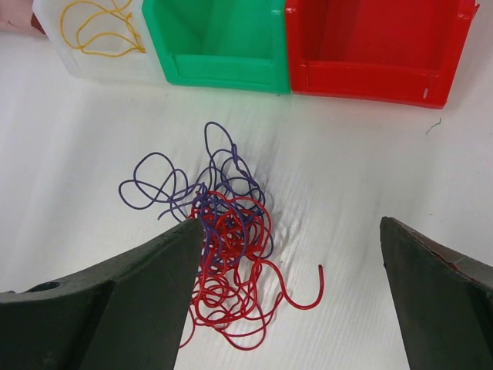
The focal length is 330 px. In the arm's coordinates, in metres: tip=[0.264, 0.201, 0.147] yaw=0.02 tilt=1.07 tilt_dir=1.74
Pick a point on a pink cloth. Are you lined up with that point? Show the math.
Pink cloth: pixel (7, 19)
Spot straight below the gripper: (333, 231)
Gap right in the image ≈ -0.362 m
Gap up in the image ≈ 0.240 m
Image right, in the arm's axes = (cos(yaw), sin(yaw)) = (cos(0.02), sin(0.02)) = (1.000, 0.020)
Image up, in the arm's axes = (-sin(yaw), cos(yaw)) = (-0.020, 1.000)
Move = gap right × image right + gap up × image up = -0.362 × (1.000, 0.020) + 0.240 × (-0.020, 1.000) = (-0.367, 0.233) m
Target = tip + move = (0.264, 0.201) + (-0.367, 0.233) = (-0.103, 0.434) m
Length of the move = √((-0.367)² + 0.233²) = 0.435 m
Lined up (within 0.02 m)? 0.435 ≥ 0.02, so no
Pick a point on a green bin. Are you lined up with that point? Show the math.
Green bin: pixel (218, 38)
Spot straight below the gripper: (333, 231)
Gap right in the image ≈ -0.110 m
Gap up in the image ≈ 0.191 m
Image right, in the arm's axes = (cos(yaw), sin(yaw)) = (cos(0.02), sin(0.02)) = (1.000, 0.020)
Image up, in the arm's axes = (-sin(yaw), cos(yaw)) = (-0.020, 1.000)
Move = gap right × image right + gap up × image up = -0.110 × (1.000, 0.020) + 0.191 × (-0.020, 1.000) = (-0.114, 0.189) m
Target = tip + move = (0.264, 0.201) + (-0.114, 0.189) = (0.150, 0.390) m
Length of the move = √((-0.114)² + 0.189²) = 0.221 m
Lined up (within 0.02 m)? 0.221 ≥ 0.02, so no
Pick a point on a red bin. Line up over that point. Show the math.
Red bin: pixel (374, 49)
Spot straight below the gripper: (333, 231)
Gap right in the image ≈ 0.040 m
Gap up in the image ≈ 0.156 m
Image right, in the arm's axes = (cos(yaw), sin(yaw)) = (cos(0.02), sin(0.02)) = (1.000, 0.020)
Image up, in the arm's axes = (-sin(yaw), cos(yaw)) = (-0.020, 1.000)
Move = gap right × image right + gap up × image up = 0.040 × (1.000, 0.020) + 0.156 × (-0.020, 1.000) = (0.037, 0.157) m
Target = tip + move = (0.264, 0.201) + (0.037, 0.157) = (0.301, 0.358) m
Length of the move = √(0.037² + 0.157²) = 0.161 m
Lined up to begin with (within 0.02 m)? 0.161 ≥ 0.02, so no
